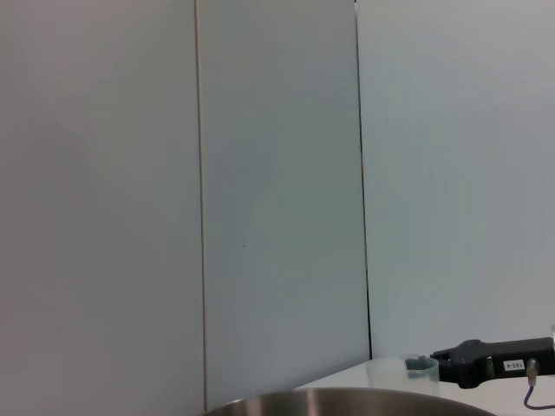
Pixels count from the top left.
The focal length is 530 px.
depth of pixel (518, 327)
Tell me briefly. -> Pixel (518, 327) appears at a camera distance of 31.7 in.
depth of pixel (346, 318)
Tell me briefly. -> Pixel (346, 318) appears at a camera distance of 35.4 in.
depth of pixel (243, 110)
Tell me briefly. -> Pixel (243, 110) appears at a camera distance of 29.3 in.
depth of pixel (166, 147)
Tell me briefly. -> Pixel (166, 147) appears at a camera distance of 25.0 in.
